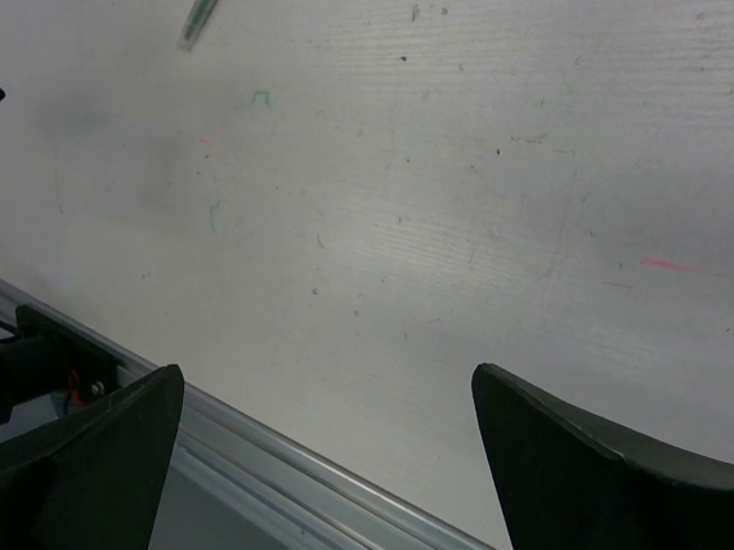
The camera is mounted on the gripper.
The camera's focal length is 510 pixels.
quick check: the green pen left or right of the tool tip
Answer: left
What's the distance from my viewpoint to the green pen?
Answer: It's 327 mm away.
